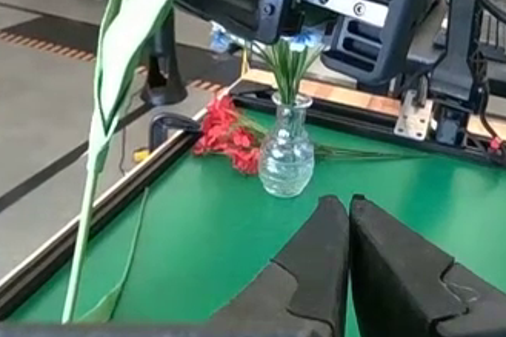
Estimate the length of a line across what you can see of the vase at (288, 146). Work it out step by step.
Real size ≈ 6.6 cm
Edges: (261, 145), (312, 148)
Size in pixels = √((312 - 261)² + (148 - 145)²) = 51 px
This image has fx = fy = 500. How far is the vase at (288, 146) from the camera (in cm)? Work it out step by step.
Depth = focal length · real size / size in pixels = 500 · 6.6 / 51 = 64.7 cm
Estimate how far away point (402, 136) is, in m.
0.811
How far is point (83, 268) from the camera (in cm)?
52.1
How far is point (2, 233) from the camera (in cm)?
177.9
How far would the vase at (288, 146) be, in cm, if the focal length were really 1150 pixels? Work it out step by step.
Depth = focal length · real size / size in pixels = 1150 · 6.6 / 51 = 148.8 cm
